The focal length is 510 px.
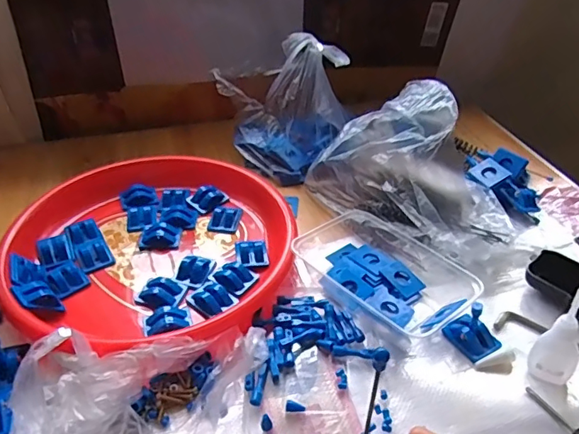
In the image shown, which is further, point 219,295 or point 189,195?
point 189,195

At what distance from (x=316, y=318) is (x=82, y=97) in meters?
0.52

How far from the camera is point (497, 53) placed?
81.3cm

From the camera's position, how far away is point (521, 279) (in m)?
0.52

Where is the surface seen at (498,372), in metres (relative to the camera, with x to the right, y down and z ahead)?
(0.187, 0.139, 0.453)

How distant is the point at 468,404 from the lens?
0.42 meters

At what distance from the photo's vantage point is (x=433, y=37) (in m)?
0.82

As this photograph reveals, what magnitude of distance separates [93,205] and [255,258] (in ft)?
0.72

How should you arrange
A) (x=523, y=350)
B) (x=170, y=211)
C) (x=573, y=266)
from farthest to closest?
(x=170, y=211), (x=573, y=266), (x=523, y=350)

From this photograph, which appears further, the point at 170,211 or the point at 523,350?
the point at 170,211

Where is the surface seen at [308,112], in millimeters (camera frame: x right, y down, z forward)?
(25, -135, 657)

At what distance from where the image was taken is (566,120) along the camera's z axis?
1.13m

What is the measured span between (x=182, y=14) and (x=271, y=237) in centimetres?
39.4

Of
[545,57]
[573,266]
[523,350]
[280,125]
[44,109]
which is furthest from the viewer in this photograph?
[545,57]

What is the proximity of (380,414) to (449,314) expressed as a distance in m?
0.12

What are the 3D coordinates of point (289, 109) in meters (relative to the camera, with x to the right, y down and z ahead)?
(0.000, -0.141, 0.668)

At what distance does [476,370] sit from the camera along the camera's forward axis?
44.6cm

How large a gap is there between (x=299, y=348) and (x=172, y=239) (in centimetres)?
19.9

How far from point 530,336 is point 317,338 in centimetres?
20.0

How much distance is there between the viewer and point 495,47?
80.3 centimetres

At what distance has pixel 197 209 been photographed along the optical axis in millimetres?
618

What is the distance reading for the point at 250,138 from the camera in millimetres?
697

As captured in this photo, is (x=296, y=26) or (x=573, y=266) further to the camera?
(x=296, y=26)
